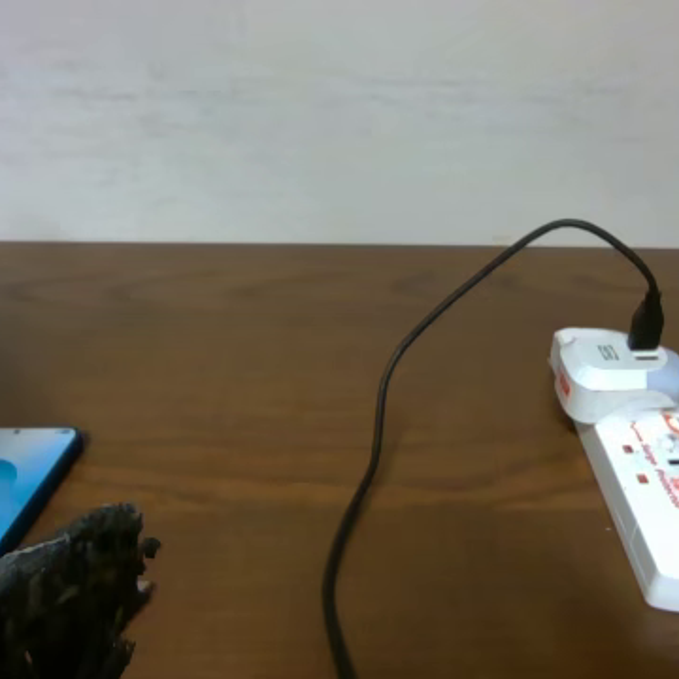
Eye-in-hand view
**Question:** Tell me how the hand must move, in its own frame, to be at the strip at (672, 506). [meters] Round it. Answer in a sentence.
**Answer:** It's 0.12m to the right, 0.12m down and 0.16m forward in the gripper's frame.

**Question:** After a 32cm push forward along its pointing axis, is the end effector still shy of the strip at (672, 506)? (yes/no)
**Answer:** No

